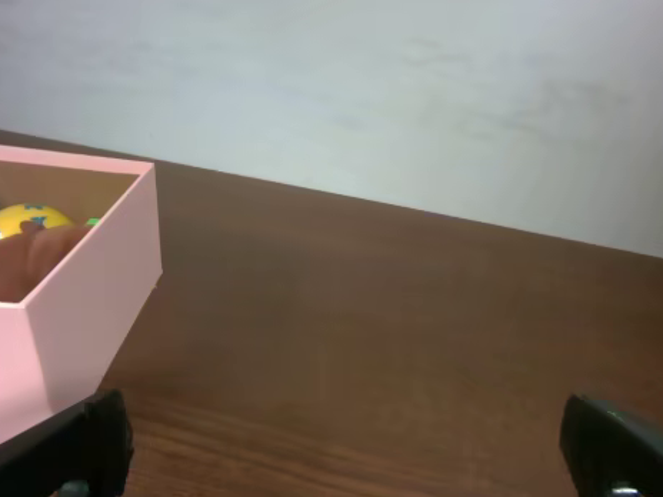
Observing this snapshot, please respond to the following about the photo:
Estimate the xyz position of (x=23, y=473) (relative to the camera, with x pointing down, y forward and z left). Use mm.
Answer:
(32, 67, 43)

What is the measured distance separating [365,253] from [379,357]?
0.527 ft

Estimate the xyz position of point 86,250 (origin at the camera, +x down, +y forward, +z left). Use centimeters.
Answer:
(0.1, 27.0, 14.0)

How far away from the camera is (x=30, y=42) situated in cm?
61.2

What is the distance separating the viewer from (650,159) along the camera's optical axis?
0.542m

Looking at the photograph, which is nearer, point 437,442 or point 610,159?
point 437,442

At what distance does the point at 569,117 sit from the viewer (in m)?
0.537

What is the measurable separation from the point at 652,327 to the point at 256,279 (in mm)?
393

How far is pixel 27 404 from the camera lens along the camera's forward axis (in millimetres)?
244

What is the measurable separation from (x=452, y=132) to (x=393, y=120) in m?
0.074

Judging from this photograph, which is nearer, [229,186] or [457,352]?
[457,352]

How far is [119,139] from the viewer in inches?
25.83

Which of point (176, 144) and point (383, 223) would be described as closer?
point (383, 223)

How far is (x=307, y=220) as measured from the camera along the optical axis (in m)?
0.552

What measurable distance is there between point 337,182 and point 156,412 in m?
0.403

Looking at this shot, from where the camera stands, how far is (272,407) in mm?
309

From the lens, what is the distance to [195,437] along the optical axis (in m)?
0.283

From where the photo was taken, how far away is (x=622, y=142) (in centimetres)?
53.9

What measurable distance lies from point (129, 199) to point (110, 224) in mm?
33

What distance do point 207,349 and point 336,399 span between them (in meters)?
0.103

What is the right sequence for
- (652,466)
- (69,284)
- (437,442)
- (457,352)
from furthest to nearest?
1. (457,352)
2. (437,442)
3. (69,284)
4. (652,466)

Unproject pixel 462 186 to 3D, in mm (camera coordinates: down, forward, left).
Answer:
(-82, 602, -172)

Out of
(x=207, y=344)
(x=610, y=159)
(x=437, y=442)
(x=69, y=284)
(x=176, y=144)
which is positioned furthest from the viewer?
(x=176, y=144)
